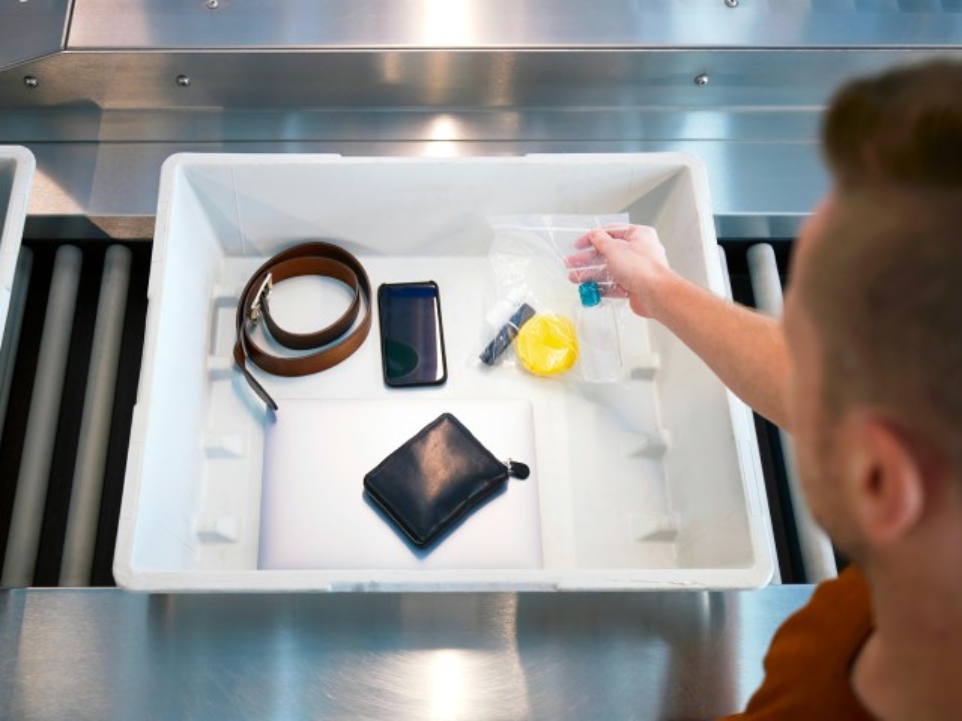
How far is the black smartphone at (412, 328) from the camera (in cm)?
98.1
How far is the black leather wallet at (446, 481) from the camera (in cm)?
86.9
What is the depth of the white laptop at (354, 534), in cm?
87.9
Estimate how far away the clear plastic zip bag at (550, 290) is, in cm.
98.8
